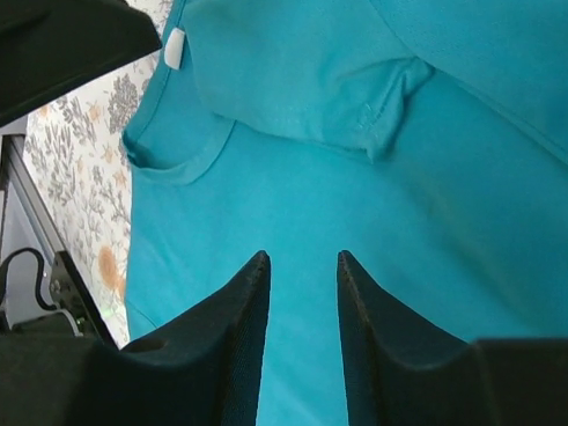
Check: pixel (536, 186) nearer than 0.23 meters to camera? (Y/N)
Y
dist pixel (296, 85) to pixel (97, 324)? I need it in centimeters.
~35.4 centimeters
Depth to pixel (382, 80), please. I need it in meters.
~0.185 meters
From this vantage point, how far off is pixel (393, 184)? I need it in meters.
~0.196 meters
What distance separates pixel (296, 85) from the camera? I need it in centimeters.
~21.8 centimeters
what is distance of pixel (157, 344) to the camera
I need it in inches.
~3.0 inches
